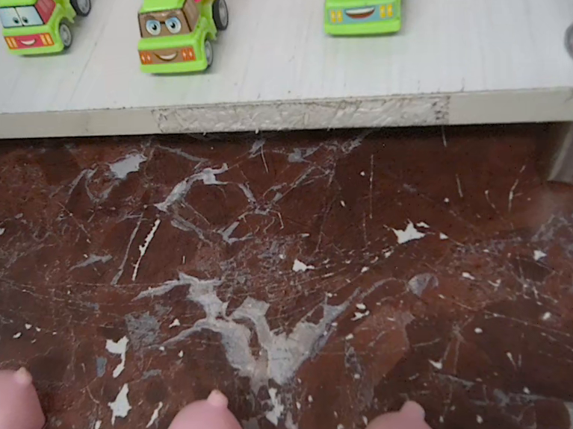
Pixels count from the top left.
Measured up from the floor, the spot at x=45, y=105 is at 65 millimetres.
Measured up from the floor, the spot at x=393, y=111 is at 57 millimetres.
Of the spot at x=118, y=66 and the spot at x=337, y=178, the spot at x=118, y=66 is higher.
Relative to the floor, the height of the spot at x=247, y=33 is 65 millimetres.
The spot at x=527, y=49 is 65 millimetres above the floor.
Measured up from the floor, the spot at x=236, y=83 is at 65 millimetres.
